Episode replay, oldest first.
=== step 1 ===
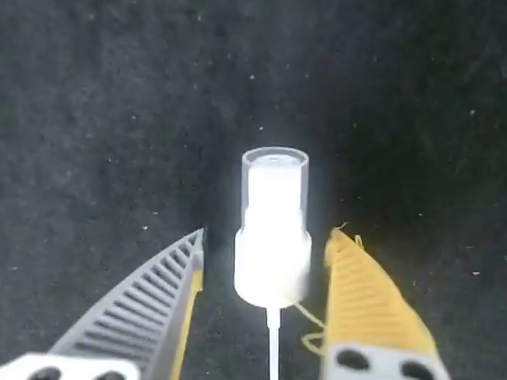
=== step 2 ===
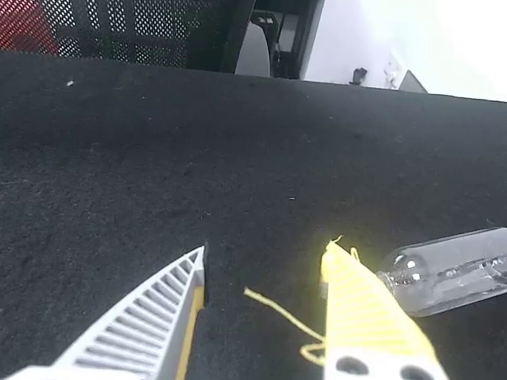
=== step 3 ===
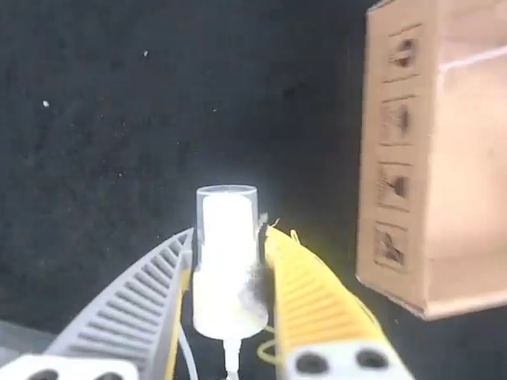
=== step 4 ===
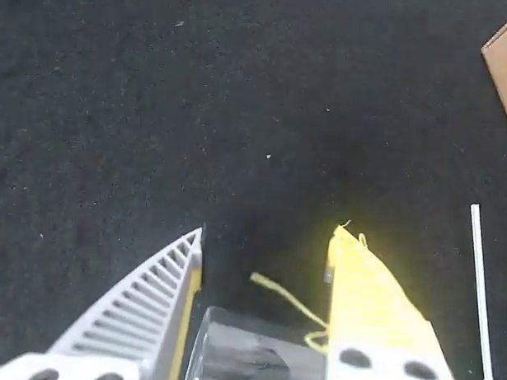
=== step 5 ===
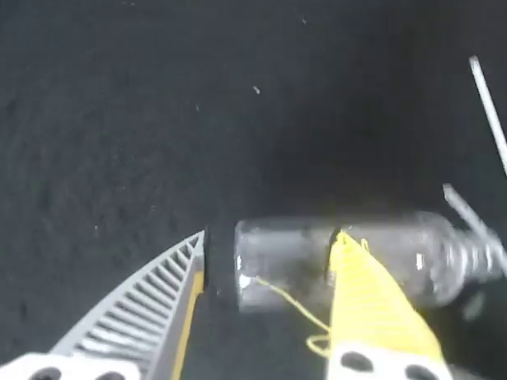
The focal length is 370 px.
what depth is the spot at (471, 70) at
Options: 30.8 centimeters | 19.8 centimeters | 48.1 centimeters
19.8 centimeters
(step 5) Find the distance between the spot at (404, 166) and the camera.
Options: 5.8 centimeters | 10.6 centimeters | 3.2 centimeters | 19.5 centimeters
19.5 centimeters
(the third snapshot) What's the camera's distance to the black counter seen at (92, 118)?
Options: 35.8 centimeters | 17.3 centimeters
17.3 centimeters
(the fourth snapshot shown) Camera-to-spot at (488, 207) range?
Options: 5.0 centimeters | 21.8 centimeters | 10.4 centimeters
21.8 centimeters
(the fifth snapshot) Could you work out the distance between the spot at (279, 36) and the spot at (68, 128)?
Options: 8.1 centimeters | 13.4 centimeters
13.4 centimeters
